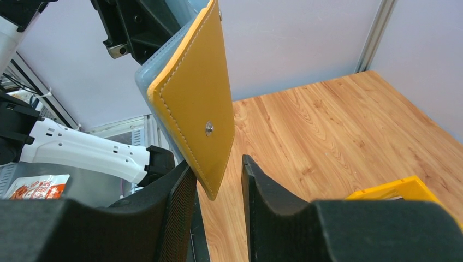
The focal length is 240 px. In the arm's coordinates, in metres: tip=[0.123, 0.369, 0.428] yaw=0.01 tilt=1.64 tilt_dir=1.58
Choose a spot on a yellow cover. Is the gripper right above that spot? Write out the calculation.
Yellow cover: at (188, 90)
Spot straight below the gripper: (219, 160)
Offset right in the image ≈ -0.008 m
Offset up in the image ≈ -0.009 m (measured in the arm's xy plane; from this camera angle, the point appears above the landing spot)
Image right, in the arm's axes = (cos(yaw), sin(yaw)) = (cos(0.01), sin(0.01)) = (1.000, 0.010)
Image up, in the arm's axes = (-sin(yaw), cos(yaw)) = (-0.010, 1.000)
Move = offset right · image right + offset up · image up = -0.008 · (1.000, 0.010) + (-0.009) · (-0.010, 1.000) = (-0.008, -0.009) m
Goal = tip + move = (0.123, 0.369) + (-0.008, -0.009) = (0.115, 0.360) m
Distance to move = √((-0.008)² + (-0.009)²) = 0.012 m
Lined up (within 0.02 m)? 0.012 < 0.02, so yes
